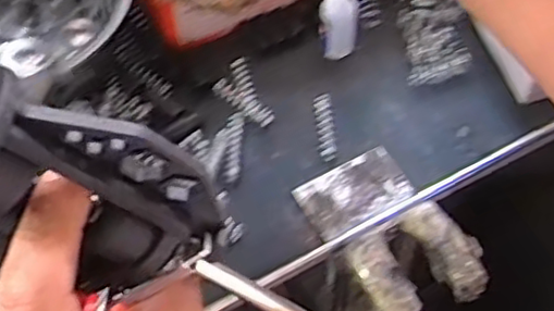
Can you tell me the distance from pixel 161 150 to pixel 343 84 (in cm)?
36.5

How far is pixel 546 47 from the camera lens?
342 millimetres

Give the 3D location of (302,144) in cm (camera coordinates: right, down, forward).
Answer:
(1.9, -0.9, 52.6)

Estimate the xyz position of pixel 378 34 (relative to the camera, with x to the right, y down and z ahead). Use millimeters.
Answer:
(86, -103, 582)

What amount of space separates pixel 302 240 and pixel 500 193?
21.1cm

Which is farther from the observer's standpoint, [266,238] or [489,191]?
[489,191]

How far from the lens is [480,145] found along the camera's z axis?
0.52m

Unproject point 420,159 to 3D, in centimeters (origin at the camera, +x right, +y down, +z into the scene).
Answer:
(11.0, 0.3, 52.1)

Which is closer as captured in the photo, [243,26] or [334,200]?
[334,200]

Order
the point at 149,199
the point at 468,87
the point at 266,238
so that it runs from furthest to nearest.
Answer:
the point at 468,87
the point at 266,238
the point at 149,199

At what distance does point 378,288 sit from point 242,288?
0.638 ft

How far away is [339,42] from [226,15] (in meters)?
0.09

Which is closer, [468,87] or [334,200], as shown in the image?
[334,200]

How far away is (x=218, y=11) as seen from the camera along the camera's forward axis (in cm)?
53.8

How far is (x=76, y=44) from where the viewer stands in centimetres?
52.1

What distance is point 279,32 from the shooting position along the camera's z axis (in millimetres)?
565

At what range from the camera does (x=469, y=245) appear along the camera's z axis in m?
0.45

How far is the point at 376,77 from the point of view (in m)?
0.55

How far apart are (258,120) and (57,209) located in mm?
331

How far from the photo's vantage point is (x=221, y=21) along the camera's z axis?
54.4cm

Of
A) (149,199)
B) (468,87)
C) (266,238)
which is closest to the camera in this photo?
(149,199)

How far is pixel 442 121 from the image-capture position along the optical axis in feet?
1.76

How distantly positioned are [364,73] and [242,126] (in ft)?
0.36
